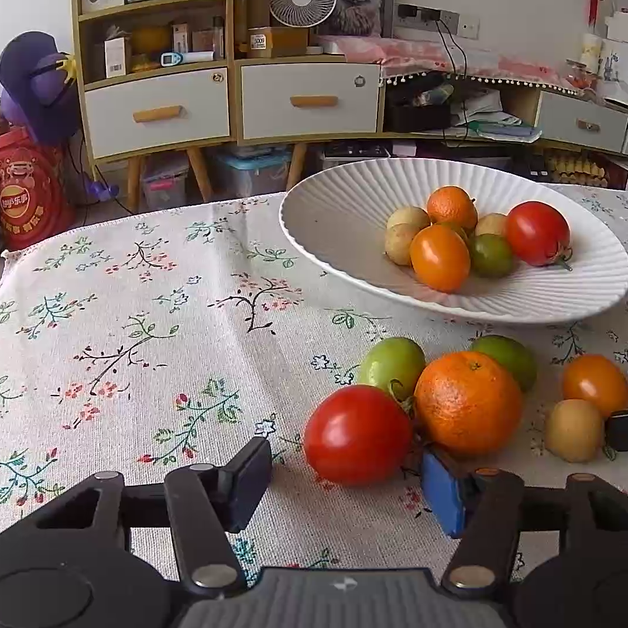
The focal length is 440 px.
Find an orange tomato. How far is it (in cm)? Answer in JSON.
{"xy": [440, 258], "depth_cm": 20.9}
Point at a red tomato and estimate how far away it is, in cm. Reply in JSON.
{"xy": [359, 433], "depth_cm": 13.6}
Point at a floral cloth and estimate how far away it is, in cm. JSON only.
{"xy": [134, 346], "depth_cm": 20.3}
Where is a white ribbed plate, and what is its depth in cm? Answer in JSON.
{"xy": [336, 213], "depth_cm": 25.9}
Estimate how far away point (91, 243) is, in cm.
28.7
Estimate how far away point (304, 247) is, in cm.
19.8
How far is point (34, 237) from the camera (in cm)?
93.5
